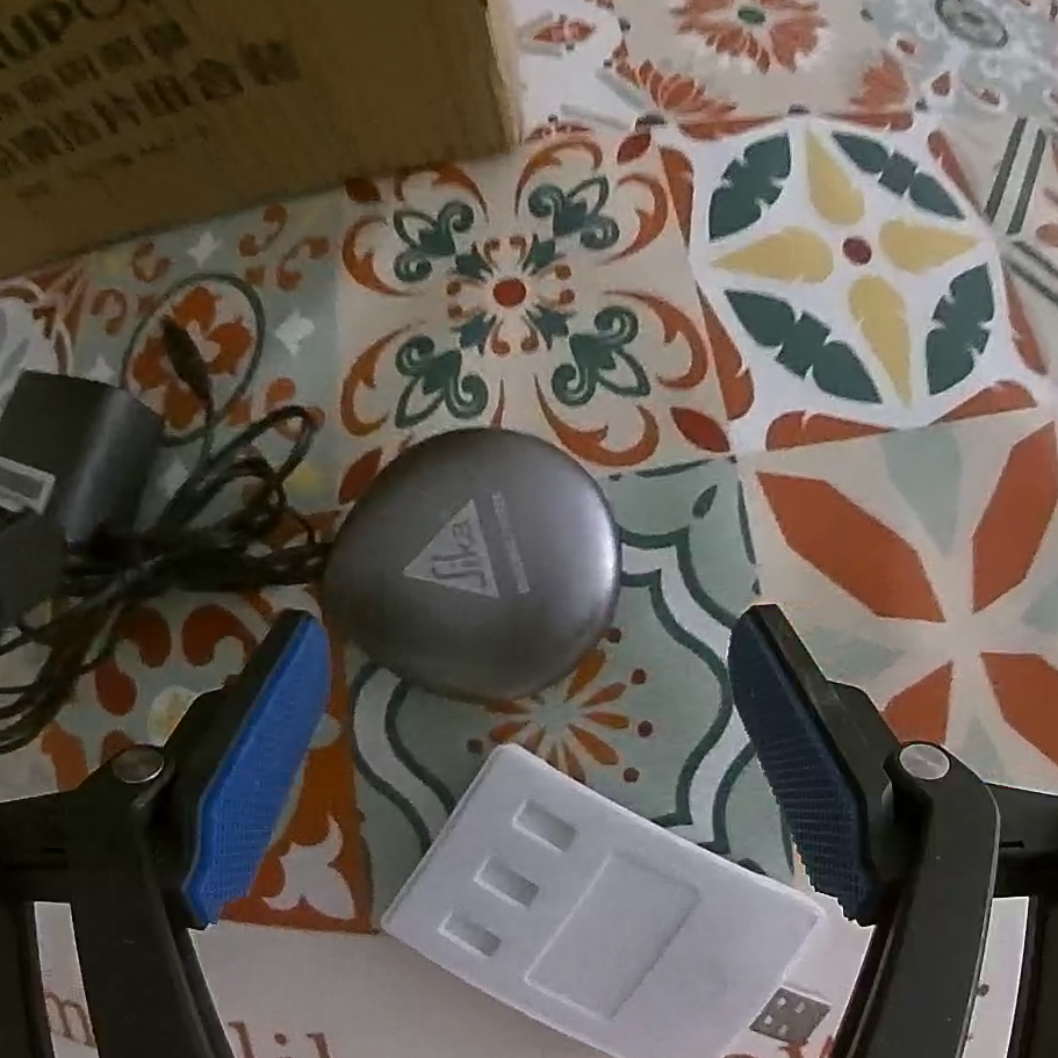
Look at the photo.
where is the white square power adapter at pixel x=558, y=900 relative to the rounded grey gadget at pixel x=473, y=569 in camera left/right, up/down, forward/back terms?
right 16 mm, down 64 mm, back 13 mm
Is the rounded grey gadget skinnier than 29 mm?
no
